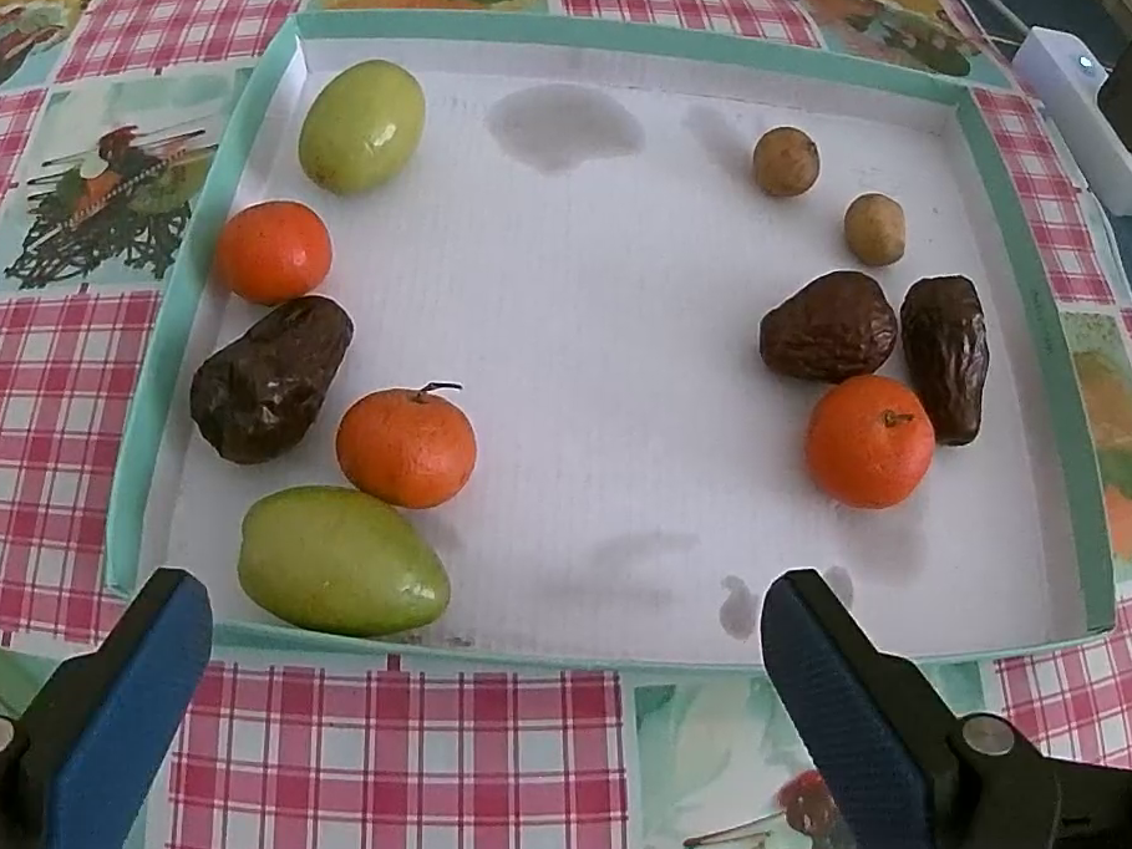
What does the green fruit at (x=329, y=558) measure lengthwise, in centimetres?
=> I'd guess 5.2 cm.
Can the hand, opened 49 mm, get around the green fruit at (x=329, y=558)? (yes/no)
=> yes
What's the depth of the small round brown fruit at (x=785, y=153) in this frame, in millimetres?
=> It's roughly 256 mm from the lens.
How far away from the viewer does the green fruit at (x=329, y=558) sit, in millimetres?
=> 180 mm, roughly.
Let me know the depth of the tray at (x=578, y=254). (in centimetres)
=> Around 26.0 cm.
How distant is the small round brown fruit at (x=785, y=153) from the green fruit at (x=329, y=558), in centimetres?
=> Around 20.8 cm, point to point.
